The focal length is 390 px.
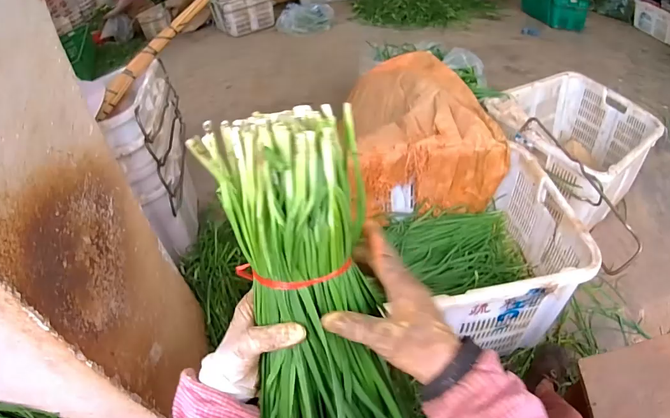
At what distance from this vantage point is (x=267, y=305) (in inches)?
12.24

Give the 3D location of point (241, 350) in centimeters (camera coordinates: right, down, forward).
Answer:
(-7.8, 11.7, 30.3)

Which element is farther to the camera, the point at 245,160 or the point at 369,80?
the point at 369,80

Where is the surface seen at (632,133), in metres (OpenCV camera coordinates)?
(1.182, -0.348, 1.207)

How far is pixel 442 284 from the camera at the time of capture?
881 mm

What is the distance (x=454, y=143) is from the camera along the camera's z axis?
944mm

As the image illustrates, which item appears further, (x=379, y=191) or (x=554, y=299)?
(x=379, y=191)

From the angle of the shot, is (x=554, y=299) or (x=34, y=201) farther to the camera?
(x=554, y=299)

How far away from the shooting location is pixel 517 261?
95.2 centimetres

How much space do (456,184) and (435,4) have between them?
2.50 m

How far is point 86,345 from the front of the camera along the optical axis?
1.356 ft

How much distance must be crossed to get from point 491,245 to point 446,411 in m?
0.81

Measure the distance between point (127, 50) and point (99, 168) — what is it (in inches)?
150.69

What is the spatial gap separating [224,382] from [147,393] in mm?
334

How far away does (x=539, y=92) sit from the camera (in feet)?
4.18

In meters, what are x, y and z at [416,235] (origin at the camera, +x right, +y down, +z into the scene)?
(0.219, 0.067, 1.028)

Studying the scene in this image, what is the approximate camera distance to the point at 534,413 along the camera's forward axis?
0.835 feet

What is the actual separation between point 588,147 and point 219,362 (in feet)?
5.74

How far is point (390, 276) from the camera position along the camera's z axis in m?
0.31

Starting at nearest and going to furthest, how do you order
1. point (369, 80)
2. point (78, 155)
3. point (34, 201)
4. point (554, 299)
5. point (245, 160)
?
1. point (245, 160)
2. point (34, 201)
3. point (78, 155)
4. point (554, 299)
5. point (369, 80)

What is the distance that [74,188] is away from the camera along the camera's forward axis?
484mm

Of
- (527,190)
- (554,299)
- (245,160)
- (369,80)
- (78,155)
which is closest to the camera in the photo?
(245,160)

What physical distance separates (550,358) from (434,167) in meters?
0.59
